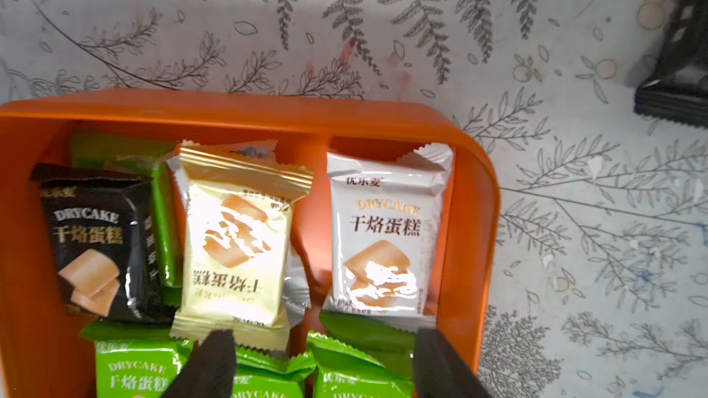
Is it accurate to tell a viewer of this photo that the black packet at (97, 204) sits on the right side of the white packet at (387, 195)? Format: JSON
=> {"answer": "no"}
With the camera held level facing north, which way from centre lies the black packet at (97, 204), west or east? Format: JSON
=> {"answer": "west"}
